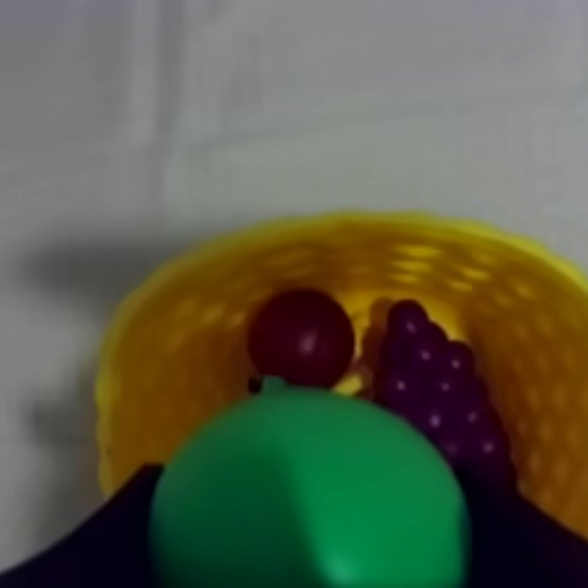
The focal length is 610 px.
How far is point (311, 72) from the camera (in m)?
0.327
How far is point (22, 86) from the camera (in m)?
0.370
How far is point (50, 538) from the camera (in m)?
0.351
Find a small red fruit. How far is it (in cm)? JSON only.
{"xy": [301, 337], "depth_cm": 28.3}
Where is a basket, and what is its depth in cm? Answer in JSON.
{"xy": [555, 330], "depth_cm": 22.7}
